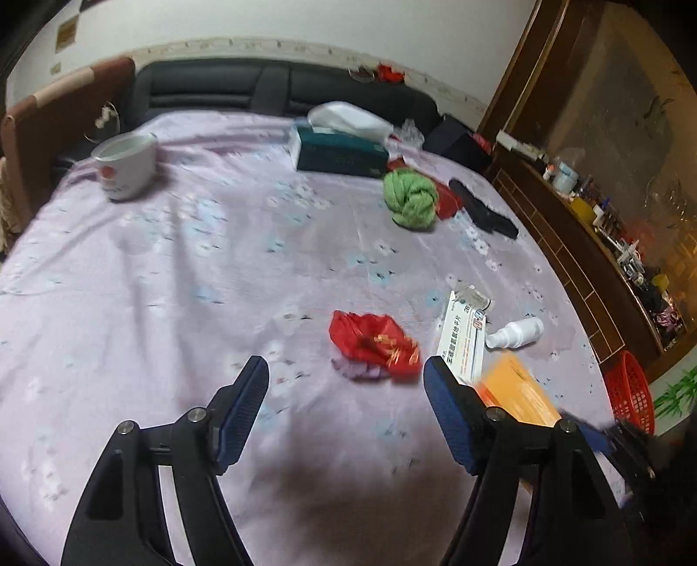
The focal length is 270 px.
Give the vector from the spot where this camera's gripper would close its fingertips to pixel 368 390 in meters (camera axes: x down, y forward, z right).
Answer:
(0.039, 0.056, 0.016)

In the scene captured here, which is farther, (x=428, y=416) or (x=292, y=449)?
(x=428, y=416)

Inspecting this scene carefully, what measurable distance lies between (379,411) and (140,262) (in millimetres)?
239

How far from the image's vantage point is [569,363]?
27.2 cm

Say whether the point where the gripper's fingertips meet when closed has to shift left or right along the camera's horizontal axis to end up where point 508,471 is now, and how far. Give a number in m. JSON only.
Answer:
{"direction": "right", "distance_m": 0.040}

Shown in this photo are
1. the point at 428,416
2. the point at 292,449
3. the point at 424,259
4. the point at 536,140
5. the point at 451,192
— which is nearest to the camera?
the point at 292,449

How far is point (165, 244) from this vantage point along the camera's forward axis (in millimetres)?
210

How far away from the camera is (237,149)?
34.8cm

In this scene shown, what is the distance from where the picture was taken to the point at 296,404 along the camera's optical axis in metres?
0.165

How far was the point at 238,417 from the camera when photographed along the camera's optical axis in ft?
0.247

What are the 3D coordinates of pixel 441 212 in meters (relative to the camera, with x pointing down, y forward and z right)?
(-0.121, 0.390, 0.148)

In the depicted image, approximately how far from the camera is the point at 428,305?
0.261 meters

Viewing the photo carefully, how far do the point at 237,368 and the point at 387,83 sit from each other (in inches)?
59.62

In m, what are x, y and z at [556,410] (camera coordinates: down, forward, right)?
(0.082, 0.127, 0.142)

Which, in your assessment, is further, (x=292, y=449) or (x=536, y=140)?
(x=536, y=140)

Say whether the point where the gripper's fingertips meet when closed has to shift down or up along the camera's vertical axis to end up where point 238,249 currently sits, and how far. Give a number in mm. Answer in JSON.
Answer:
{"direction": "up", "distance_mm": 73}

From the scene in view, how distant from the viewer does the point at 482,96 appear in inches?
48.28

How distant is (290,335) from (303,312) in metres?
0.024

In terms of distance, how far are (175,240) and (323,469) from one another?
232mm

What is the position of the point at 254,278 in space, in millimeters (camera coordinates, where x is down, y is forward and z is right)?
(-10, 221, -79)

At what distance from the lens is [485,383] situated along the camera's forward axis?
13.6 cm

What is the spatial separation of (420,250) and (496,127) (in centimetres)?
132.5

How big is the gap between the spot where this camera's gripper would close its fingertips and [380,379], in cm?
7.7

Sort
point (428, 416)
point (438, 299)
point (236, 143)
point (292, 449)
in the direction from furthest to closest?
point (236, 143) → point (438, 299) → point (428, 416) → point (292, 449)

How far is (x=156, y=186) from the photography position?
0.256 meters

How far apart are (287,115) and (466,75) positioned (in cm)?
113.1

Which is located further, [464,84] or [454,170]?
[464,84]
